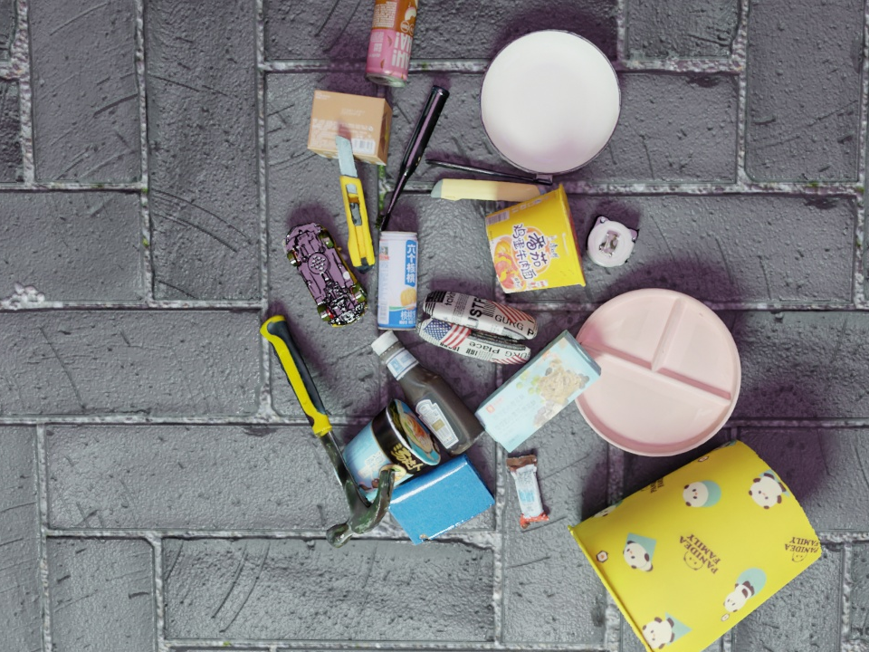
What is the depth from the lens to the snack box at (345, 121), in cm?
111.1
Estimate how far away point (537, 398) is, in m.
1.116
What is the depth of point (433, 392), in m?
1.129
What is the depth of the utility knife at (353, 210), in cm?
110.8
